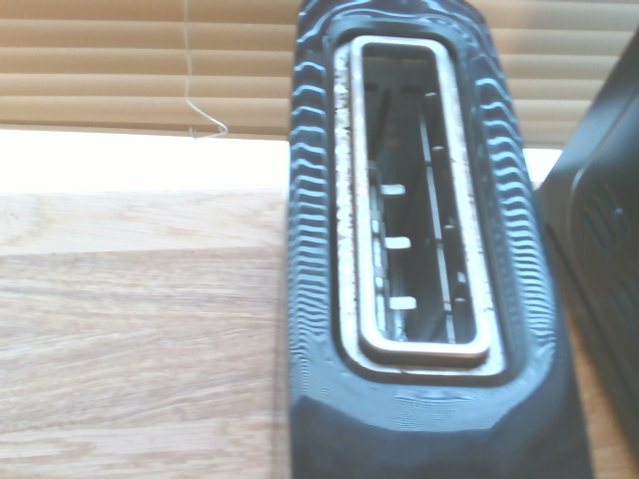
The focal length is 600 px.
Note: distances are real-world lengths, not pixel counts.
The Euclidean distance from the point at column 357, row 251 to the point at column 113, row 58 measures 26 cm.
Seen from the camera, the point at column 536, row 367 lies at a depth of 17 cm.
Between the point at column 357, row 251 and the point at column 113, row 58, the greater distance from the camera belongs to the point at column 113, row 58.
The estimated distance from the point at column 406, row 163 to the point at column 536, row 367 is 10 cm.
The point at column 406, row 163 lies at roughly 24 cm from the camera.
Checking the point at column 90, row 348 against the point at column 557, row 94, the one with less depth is the point at column 90, row 348.
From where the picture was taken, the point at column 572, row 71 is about 39 cm away.
